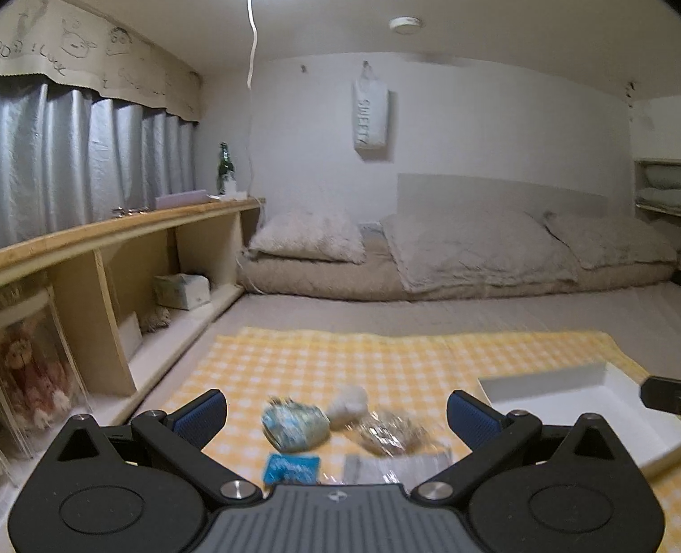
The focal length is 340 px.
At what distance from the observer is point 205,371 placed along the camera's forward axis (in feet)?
1.943

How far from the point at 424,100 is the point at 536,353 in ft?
3.710

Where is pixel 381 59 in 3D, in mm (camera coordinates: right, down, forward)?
(180, -959, 1237)

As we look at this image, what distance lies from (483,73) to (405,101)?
421mm

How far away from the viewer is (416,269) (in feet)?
3.495

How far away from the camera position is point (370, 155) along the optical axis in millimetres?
1353

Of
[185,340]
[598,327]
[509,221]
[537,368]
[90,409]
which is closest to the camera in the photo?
[90,409]

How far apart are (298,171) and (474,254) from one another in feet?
2.589

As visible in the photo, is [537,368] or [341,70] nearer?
[537,368]

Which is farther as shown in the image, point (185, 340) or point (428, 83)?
point (428, 83)

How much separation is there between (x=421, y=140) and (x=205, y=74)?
40.58 inches

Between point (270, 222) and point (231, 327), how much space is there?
1.602ft

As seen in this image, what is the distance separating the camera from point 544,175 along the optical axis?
133.4 cm

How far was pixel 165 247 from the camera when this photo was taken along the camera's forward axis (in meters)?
1.028

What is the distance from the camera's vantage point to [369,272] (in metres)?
1.086

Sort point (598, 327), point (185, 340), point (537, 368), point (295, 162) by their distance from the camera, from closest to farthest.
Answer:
point (537, 368) → point (185, 340) → point (598, 327) → point (295, 162)

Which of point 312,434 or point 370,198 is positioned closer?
point 312,434

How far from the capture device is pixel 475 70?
48.33 inches

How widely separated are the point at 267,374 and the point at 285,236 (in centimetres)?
58.7

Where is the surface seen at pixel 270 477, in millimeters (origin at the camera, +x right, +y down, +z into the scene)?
(-84, 236, 337)

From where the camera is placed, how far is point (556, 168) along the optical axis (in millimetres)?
1320

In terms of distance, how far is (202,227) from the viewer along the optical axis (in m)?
1.076

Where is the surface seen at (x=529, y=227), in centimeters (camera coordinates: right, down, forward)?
(77.1, -22.1, 120.6)
